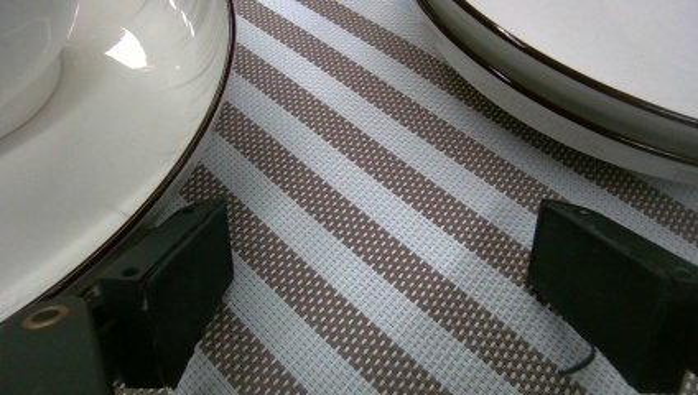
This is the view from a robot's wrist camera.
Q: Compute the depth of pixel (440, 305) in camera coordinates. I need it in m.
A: 0.095 metres
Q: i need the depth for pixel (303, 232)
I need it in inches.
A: 4.1 inches
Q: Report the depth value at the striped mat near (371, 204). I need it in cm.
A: 10.8 centimetres
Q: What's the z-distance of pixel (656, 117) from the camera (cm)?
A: 7.3 centimetres
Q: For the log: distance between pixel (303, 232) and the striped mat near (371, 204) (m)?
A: 0.022 metres
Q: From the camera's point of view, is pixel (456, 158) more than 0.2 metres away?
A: No
